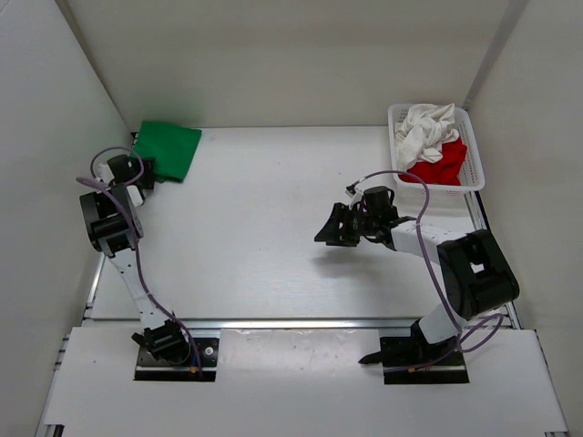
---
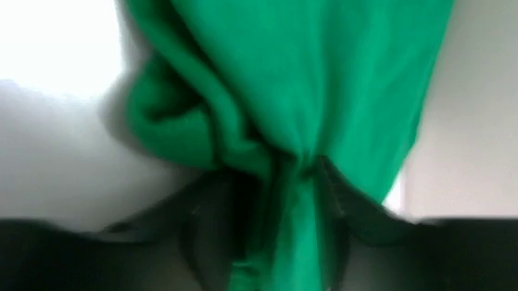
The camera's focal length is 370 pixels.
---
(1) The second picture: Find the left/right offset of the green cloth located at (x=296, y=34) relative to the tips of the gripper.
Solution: Right by 0.8cm
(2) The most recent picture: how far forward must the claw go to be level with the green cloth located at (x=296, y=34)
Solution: 3.9cm
